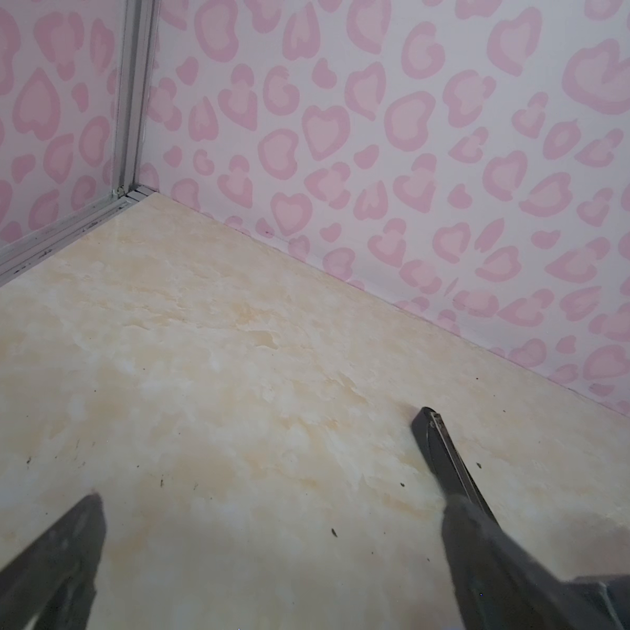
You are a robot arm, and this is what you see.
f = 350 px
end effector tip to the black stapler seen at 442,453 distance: 34.1 cm
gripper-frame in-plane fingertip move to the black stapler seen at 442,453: 18.4 cm right; 20.0 cm down
